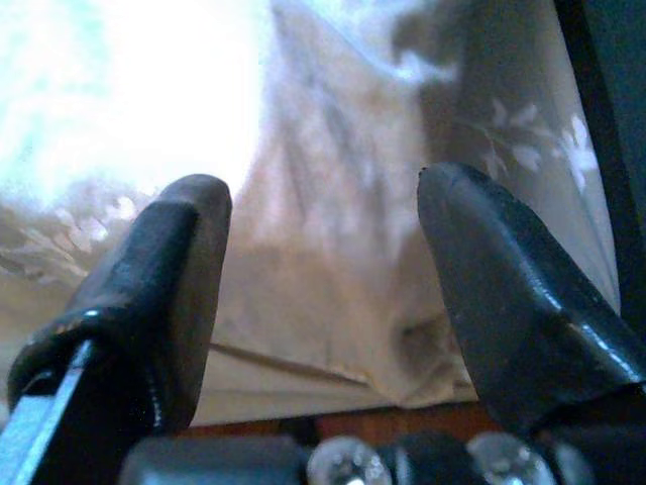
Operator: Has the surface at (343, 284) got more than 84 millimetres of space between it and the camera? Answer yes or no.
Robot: Yes.
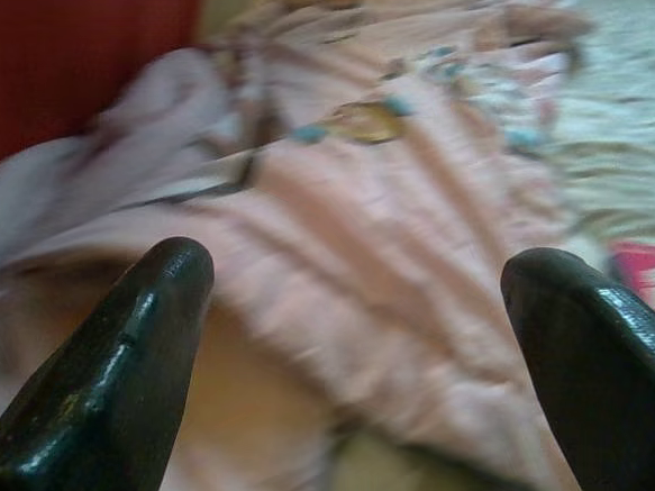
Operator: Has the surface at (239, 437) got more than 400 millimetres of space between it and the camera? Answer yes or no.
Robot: No.
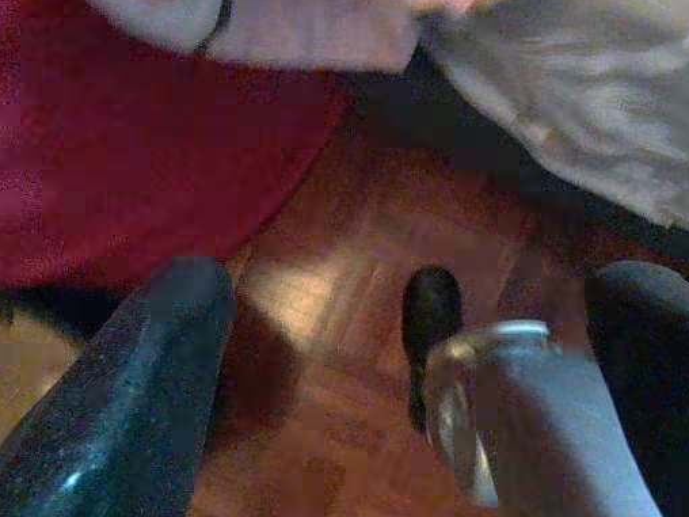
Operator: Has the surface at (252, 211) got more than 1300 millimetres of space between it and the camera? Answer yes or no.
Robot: No.
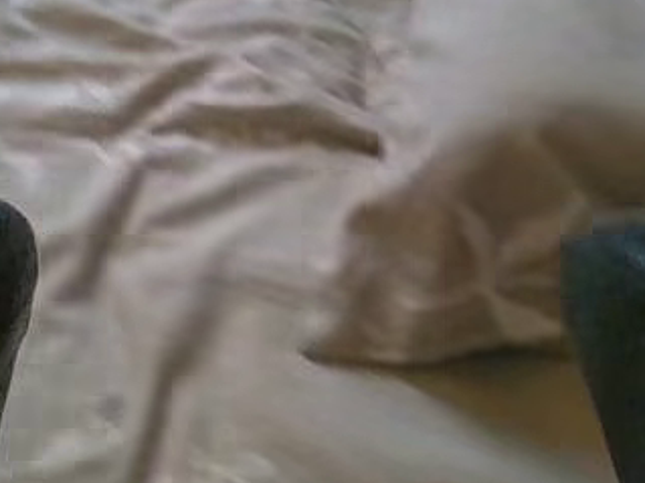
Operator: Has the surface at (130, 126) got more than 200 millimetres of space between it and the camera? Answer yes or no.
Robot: Yes.
